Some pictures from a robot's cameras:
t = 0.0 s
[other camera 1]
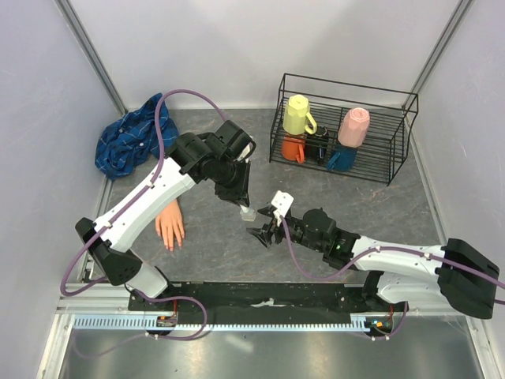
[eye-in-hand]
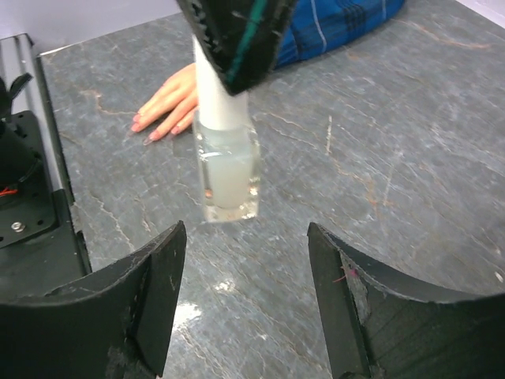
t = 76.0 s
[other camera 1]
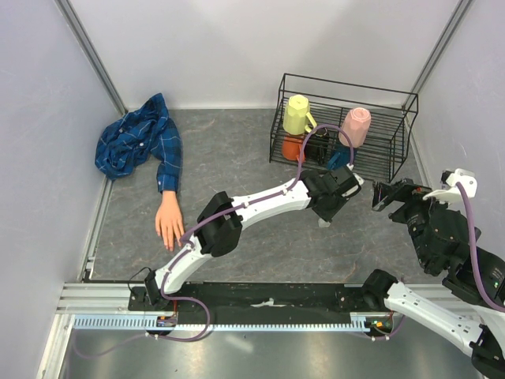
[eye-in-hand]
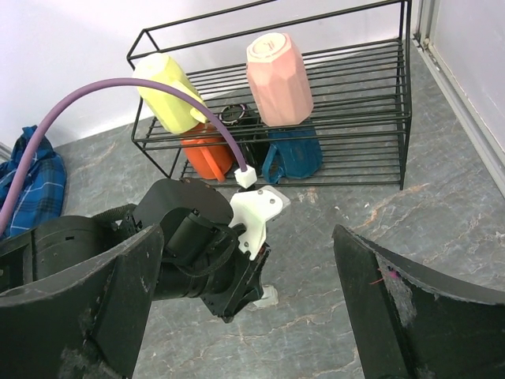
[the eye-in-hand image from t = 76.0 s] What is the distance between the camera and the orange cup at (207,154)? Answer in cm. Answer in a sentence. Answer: Seen from the camera, the orange cup at (207,154) lies at a depth of 55.0 centimetres.
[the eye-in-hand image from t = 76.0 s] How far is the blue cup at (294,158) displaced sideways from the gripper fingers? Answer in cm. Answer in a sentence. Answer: The left-right offset of the blue cup at (294,158) with respect to the end effector is 7.5 centimetres to the right.
